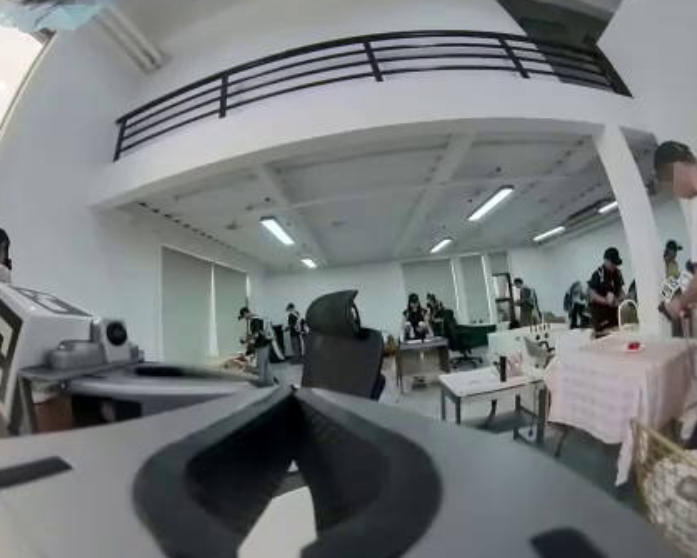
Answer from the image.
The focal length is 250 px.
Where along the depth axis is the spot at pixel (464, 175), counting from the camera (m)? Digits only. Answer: 3.066
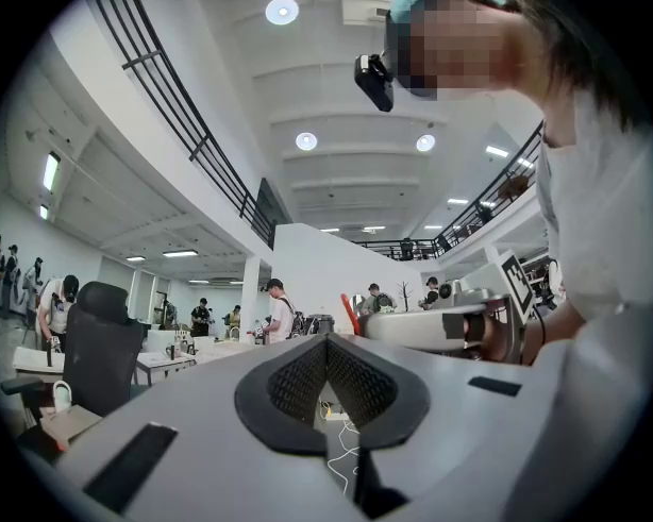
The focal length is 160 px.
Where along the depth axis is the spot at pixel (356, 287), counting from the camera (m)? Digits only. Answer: 3.791
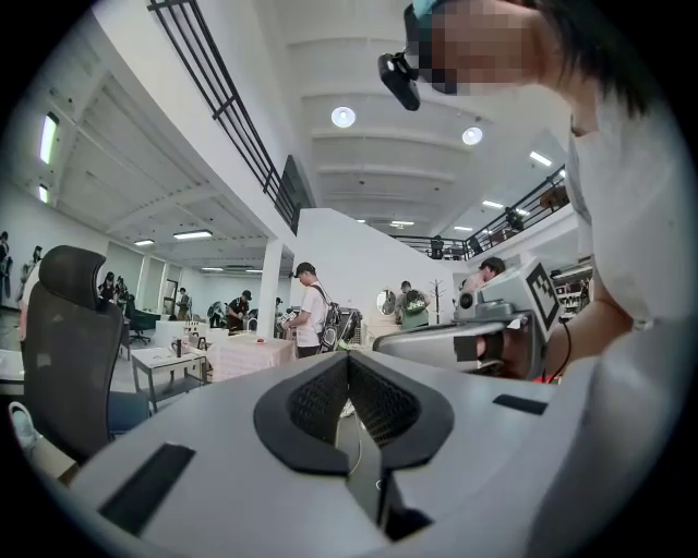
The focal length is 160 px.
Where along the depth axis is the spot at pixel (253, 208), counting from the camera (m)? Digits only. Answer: 2.090
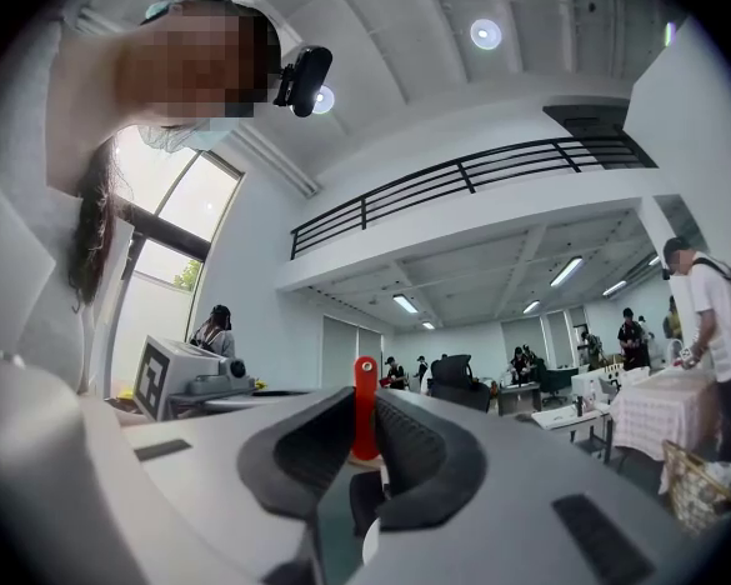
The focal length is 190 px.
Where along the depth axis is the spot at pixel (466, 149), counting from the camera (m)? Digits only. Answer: 2.266
